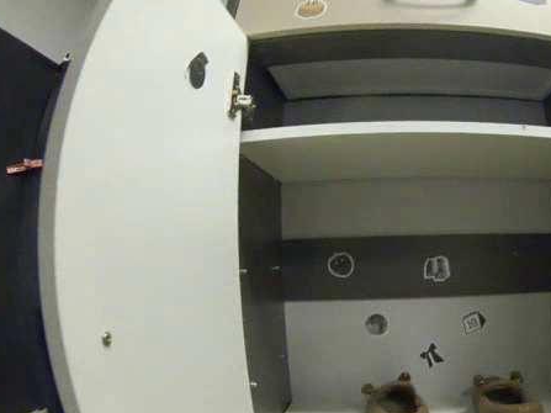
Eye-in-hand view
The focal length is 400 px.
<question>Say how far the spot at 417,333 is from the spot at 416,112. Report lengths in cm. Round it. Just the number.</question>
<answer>46</answer>
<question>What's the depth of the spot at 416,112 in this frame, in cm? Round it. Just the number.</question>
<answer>68</answer>
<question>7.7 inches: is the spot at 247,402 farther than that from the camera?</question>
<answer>Yes</answer>
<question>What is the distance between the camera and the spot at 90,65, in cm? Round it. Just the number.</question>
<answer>20</answer>
